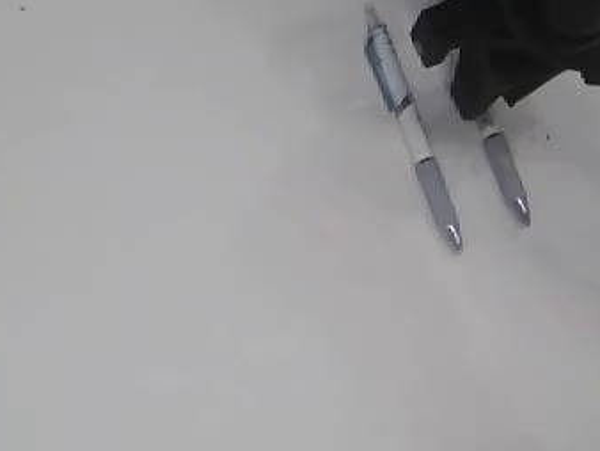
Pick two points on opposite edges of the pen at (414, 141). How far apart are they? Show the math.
Real size ~ 14.6 cm
Edges: (365, 14), (456, 251)
Apparent size = sqrt((456 - 365)**2 + (251 - 14)**2) = 254 px
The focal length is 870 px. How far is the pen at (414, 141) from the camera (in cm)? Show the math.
Depth = focal length * real size / apparent size = 870 * 14.6 / 254 = 50.0 cm
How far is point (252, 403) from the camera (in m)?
0.432
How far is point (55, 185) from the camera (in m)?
0.439
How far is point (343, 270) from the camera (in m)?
0.458
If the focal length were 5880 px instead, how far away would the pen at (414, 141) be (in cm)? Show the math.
Depth = focal length * real size / apparent size = 5880 * 14.6 / 254 = 338.0 cm
